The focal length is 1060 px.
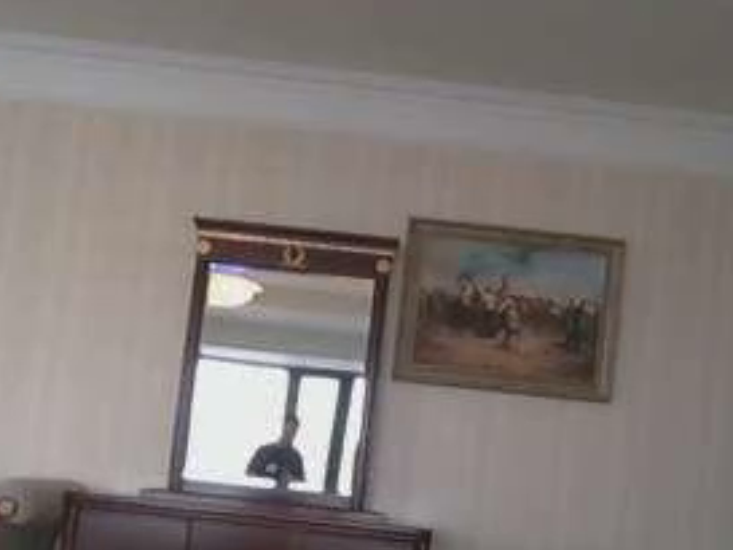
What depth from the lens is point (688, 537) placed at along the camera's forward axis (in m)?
3.652

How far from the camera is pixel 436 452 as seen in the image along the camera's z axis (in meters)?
3.729

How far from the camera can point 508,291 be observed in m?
3.828

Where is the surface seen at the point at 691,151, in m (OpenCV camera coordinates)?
(1.192, -0.450, 3.929)

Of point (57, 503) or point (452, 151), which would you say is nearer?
point (57, 503)

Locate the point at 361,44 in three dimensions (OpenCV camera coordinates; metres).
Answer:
(-0.015, -0.766, 3.703)

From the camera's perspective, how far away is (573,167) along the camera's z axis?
3925mm

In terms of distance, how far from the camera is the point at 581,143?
3.942 meters

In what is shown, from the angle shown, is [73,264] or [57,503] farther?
[73,264]

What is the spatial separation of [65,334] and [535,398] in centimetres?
168.8

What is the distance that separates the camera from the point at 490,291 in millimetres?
3828

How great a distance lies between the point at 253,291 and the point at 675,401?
1.559 metres

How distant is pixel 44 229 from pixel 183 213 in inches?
19.68

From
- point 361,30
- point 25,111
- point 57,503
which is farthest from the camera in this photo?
point 25,111

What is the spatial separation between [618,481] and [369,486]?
0.892 metres

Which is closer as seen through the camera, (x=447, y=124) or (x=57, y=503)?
(x=57, y=503)

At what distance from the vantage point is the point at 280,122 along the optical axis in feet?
13.041

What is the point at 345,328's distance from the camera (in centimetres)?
378.2

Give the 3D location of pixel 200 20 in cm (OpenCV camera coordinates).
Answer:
(-54.6, -83.1, 367.4)

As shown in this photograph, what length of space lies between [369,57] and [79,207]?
3.819 feet

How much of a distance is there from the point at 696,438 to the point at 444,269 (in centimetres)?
109.3

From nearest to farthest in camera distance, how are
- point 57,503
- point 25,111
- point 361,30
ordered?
point 57,503, point 361,30, point 25,111

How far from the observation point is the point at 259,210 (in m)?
3.911
